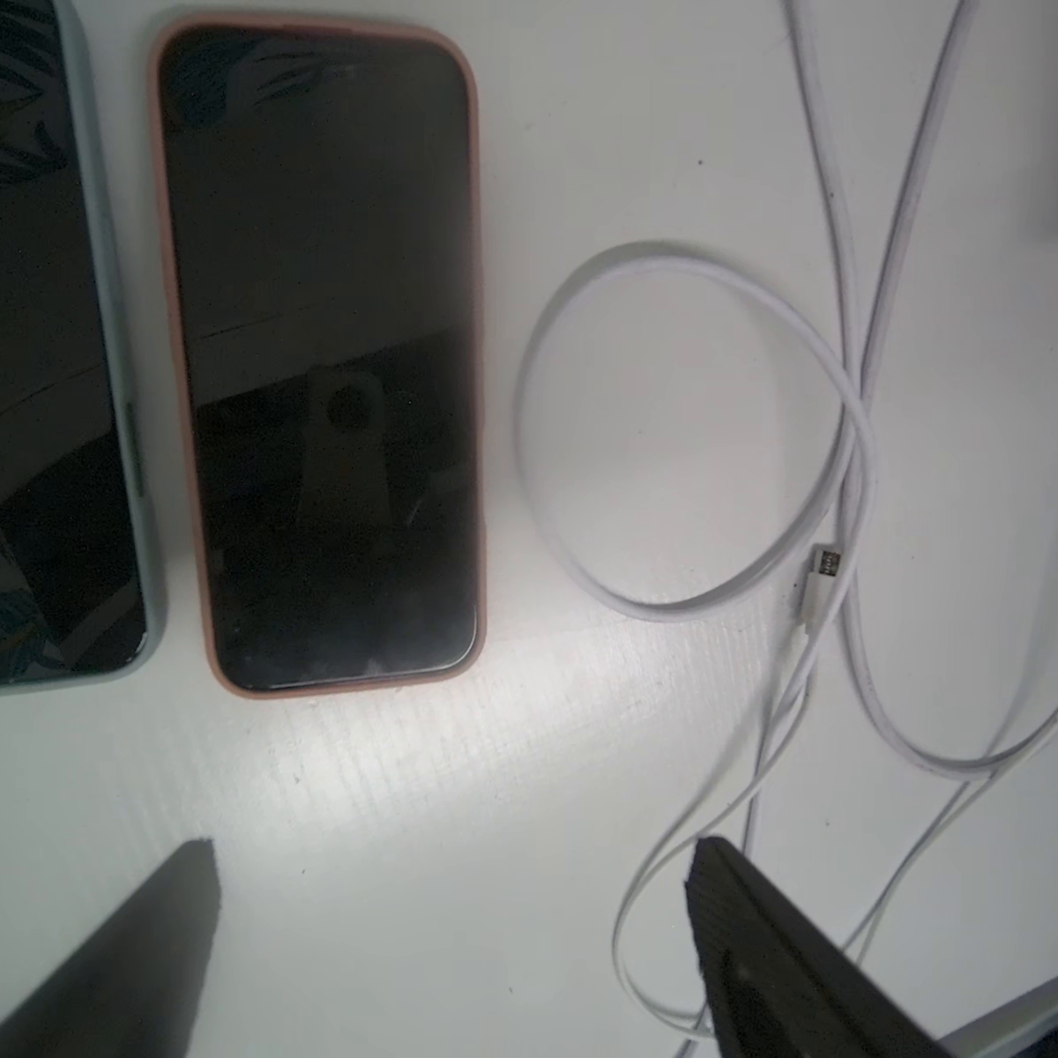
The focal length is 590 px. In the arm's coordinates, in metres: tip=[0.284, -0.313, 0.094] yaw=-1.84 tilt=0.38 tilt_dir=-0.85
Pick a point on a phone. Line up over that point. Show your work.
Phone: at (314, 119)
Going straight down, the gripper lands at: (396, 682)
Error right in the picture: about -0.016 m
Error up in the picture: about 0.129 m
Picture right, in the arm's axes = (cos(yaw), sin(yaw)) = (cos(-1.84), sin(-1.84)) = (-0.266, -0.964)
Picture up, in the arm's axes = (-sin(yaw), cos(yaw)) = (0.964, -0.266)
Move = error right * picture right + error up * picture up = -0.016 * (-0.266, -0.964) + 0.129 * (0.964, -0.266) = (0.129, -0.019) m
New position = tip + move = (0.284, -0.313) + (0.129, -0.019) = (0.413, -0.332) m
Distance to move = sqrt(0.129^2 + (-0.019)^2) = 0.130 m
Lined up already (within 0.02 m)? 0.130 >= 0.02, so no
